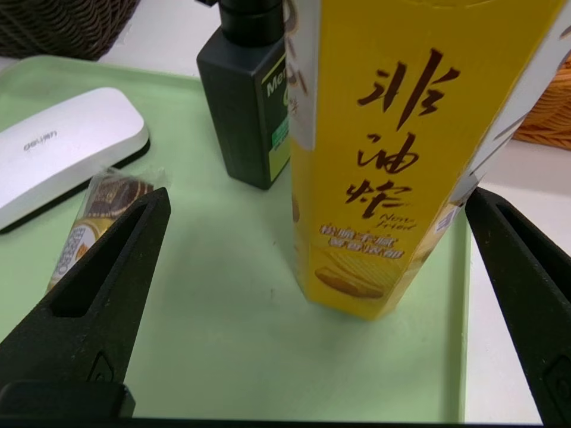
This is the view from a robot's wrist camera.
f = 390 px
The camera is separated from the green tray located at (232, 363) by 214 millimetres.
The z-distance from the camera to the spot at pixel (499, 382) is 205 millimetres.
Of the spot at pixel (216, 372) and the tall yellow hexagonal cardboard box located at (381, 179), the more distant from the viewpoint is the spot at pixel (216, 372).
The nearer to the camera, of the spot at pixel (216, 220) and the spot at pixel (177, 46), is the spot at pixel (216, 220).
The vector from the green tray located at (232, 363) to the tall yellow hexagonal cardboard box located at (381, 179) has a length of 151 millimetres.
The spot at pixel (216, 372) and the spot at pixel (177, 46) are 289 millimetres apart.
